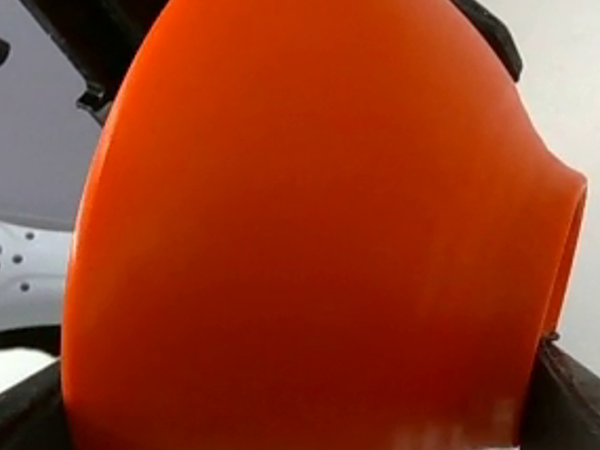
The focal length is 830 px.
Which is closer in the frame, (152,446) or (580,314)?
(152,446)

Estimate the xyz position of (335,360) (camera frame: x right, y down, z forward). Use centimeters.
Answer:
(0.5, 1.8, 11.0)

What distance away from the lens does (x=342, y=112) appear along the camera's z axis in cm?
10.8

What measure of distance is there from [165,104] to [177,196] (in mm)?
12

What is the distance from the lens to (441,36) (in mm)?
120

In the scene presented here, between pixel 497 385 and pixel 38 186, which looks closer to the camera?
pixel 497 385

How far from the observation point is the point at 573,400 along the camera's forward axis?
0.107 m

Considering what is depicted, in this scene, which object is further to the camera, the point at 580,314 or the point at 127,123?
the point at 580,314

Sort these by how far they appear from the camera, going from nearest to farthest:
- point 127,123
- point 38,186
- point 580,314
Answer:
point 127,123
point 580,314
point 38,186

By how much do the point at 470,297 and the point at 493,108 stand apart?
0.029 meters

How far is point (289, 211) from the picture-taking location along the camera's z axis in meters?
0.105

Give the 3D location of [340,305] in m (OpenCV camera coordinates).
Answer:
(0.005, 0.011, 0.108)

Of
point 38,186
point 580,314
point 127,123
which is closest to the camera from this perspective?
point 127,123

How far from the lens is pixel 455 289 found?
11.5 centimetres

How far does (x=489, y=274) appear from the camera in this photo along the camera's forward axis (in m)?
0.118

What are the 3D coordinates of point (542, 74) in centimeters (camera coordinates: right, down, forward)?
(17.0, -10.5, 57.1)

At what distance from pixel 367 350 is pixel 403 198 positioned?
21mm

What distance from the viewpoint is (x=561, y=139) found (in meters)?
0.541

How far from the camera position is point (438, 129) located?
4.50 inches

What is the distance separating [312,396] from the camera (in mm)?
111

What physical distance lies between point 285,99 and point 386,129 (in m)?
0.014

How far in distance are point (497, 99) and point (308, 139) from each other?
0.117ft

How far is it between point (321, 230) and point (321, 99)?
0.055 ft
